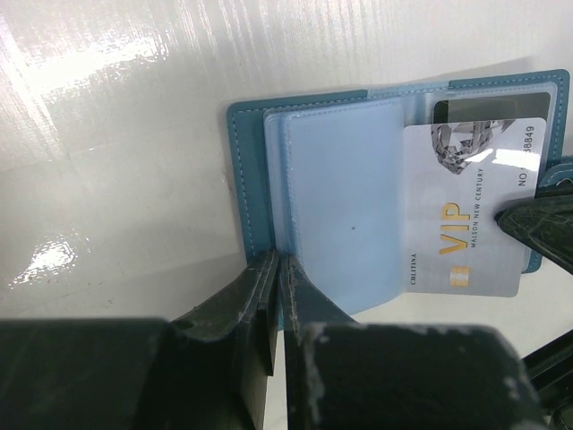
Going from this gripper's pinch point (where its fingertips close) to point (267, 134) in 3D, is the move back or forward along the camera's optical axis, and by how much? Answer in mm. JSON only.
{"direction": "back", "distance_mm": 19}

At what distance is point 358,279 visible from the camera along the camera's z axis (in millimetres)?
161

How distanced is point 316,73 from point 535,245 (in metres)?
0.12

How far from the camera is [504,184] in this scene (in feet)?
0.48

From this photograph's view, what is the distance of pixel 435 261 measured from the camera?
16.5cm

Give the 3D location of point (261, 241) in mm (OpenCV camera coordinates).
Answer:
(-12, 10, 146)

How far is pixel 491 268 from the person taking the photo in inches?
6.34

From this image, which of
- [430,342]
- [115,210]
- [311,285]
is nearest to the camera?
[430,342]

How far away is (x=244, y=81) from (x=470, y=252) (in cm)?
12.4

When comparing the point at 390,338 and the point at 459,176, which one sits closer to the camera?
the point at 390,338

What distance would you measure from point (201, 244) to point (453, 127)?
115mm

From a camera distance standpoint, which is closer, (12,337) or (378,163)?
(12,337)

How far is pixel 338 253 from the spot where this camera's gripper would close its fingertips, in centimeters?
2.6

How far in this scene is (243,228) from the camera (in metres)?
0.14

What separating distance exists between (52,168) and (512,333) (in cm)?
28.2

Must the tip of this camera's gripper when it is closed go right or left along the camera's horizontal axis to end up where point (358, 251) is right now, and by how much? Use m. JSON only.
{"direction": "right", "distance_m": 0.035}

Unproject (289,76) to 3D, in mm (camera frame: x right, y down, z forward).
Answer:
(0, -54, 134)

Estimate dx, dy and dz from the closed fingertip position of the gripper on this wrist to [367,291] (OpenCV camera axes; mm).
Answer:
(41, 18, 15)

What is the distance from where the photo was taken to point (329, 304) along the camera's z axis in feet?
0.29

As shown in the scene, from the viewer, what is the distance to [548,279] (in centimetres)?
23.6

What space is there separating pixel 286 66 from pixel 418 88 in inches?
2.42

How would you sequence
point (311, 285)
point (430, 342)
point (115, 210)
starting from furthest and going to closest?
point (115, 210), point (311, 285), point (430, 342)

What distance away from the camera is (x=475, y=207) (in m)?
0.15

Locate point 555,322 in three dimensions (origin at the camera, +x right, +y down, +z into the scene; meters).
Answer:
(0.196, 0.076, 0.256)

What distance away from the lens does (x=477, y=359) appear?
3.1cm

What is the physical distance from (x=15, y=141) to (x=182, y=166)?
2.02 inches

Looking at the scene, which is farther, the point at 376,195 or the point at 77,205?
the point at 376,195
